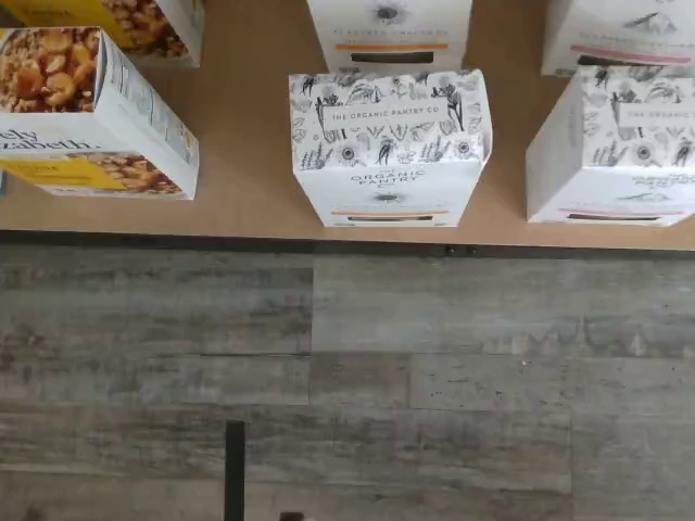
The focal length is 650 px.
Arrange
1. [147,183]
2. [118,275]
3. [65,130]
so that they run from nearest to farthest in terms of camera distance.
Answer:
[65,130]
[147,183]
[118,275]

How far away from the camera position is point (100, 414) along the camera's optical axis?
65.2cm

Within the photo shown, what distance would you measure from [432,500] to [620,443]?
7.19 inches

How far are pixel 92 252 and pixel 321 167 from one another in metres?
0.37

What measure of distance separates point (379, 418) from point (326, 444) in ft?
0.19

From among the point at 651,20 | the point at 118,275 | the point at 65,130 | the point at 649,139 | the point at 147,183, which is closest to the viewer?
the point at 649,139

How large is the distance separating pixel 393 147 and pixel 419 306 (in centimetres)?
27.0

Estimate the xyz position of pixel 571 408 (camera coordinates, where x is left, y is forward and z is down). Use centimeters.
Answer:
(-20.3, 62.0, 12.8)

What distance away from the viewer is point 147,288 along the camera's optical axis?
2.193ft

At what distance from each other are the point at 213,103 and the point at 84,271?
8.79 inches

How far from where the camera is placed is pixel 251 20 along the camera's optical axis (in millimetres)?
623

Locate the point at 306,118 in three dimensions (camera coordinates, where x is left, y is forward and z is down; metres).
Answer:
(0.031, 0.411, -0.096)

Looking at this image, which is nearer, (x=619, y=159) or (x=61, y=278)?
(x=619, y=159)

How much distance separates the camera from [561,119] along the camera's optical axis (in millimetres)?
450

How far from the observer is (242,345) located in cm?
65.3

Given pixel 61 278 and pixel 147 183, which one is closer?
pixel 147 183

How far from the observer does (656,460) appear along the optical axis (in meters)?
0.61

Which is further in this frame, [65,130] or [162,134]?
[162,134]

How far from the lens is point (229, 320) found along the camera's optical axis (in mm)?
657

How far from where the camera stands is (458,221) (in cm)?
56.2

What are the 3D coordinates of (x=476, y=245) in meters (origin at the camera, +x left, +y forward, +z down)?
(-0.109, 0.594, -0.024)

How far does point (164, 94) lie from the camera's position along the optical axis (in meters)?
0.61

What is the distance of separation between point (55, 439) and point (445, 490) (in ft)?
1.26
